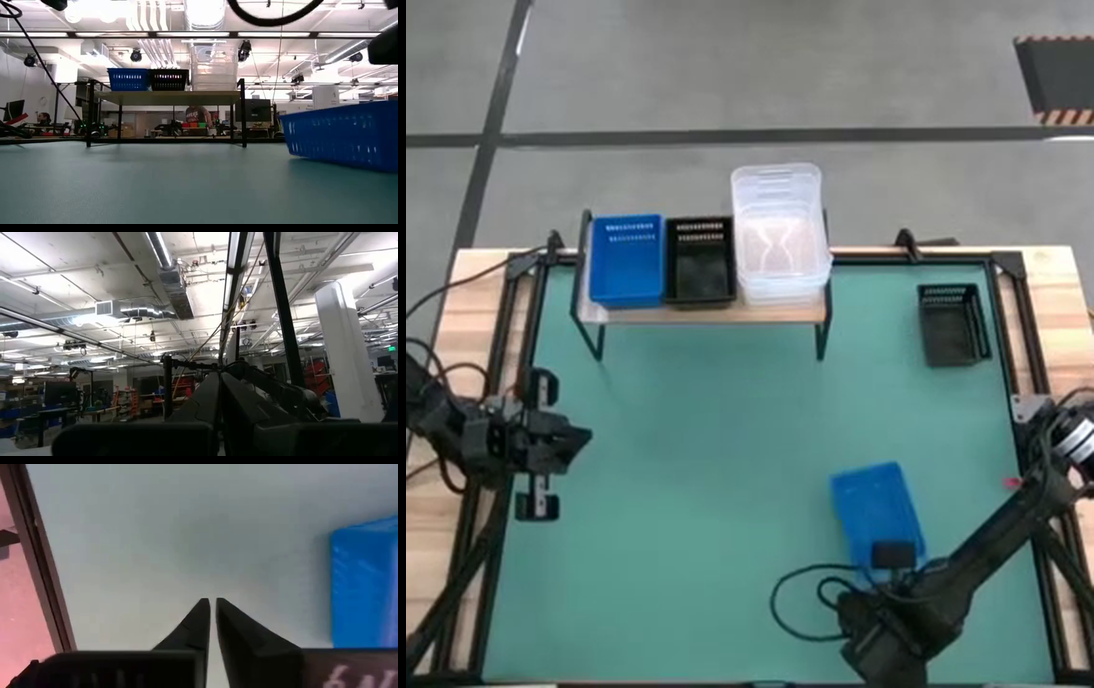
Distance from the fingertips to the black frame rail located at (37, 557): 4.7 inches.
